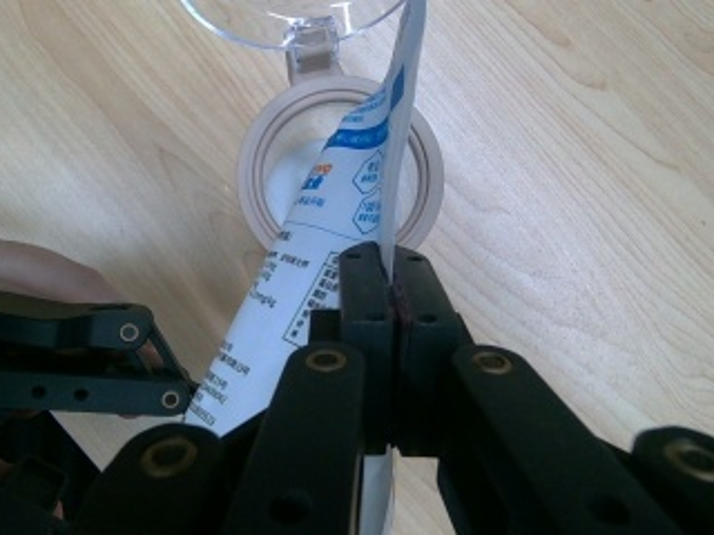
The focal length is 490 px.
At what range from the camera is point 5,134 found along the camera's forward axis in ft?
0.861

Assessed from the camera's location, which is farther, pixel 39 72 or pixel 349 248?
pixel 39 72

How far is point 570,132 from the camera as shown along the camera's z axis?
0.945ft

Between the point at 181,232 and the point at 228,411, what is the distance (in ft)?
0.530

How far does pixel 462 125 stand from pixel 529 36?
0.222 ft

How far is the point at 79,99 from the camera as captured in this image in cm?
26.6

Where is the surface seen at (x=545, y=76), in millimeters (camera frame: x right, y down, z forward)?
(110, -112, 288)

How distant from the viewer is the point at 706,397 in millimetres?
289

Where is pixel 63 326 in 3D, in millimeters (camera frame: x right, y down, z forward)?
(-78, 16, 125)

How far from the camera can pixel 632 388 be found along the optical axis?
28.6 centimetres

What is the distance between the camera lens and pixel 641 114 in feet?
0.958

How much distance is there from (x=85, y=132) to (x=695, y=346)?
14.64 inches

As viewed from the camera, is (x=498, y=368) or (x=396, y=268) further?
(x=396, y=268)

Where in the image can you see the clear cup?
[297,21]

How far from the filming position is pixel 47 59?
0.266 m

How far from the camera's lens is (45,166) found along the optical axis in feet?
0.864

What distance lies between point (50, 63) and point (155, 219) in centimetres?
10.7

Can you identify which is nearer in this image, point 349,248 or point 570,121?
point 349,248
